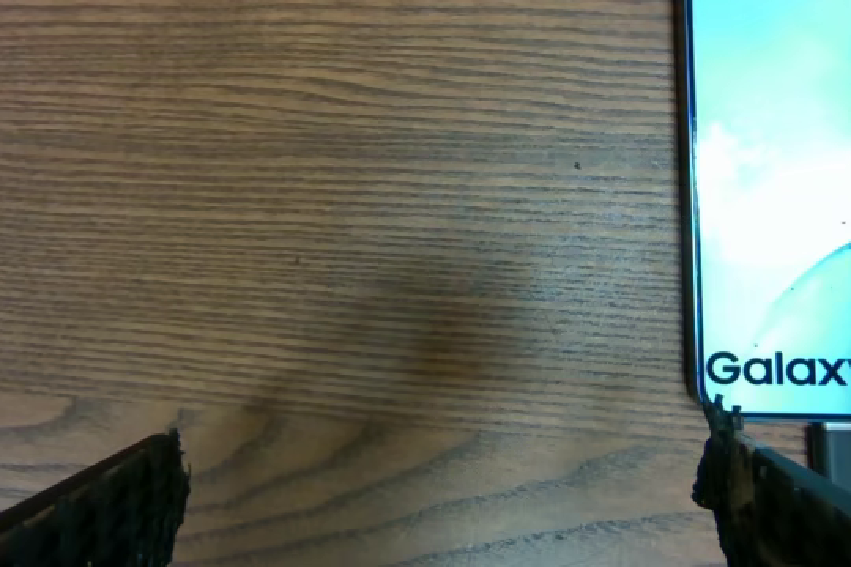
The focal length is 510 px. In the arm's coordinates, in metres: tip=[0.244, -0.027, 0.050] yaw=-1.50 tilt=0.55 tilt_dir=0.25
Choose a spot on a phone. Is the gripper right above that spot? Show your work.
Phone: pixel (804, 92)
Going straight down, the gripper lands at: (448, 412)
Error right in the image ≈ 0.101 m
Error up in the image ≈ 0.092 m
Image right, in the arm's axes = (cos(yaw), sin(yaw)) = (cos(-1.50), sin(-1.50)) = (0.071, -0.997)
Image up, in the arm's axes = (-sin(yaw), cos(yaw)) = (0.997, 0.071)
Move = error right * image right + error up * image up = 0.101 * (0.071, -0.997) + 0.092 * (0.997, 0.071) = (0.099, -0.094) m
Goal = tip + move = (0.244, -0.027) + (0.099, -0.094) = (0.343, -0.121) m
Length of the move = sqrt(0.099^2 + (-0.094)^2) = 0.137 m
Lined up (within 0.02 m)? 0.137 >= 0.02, so no
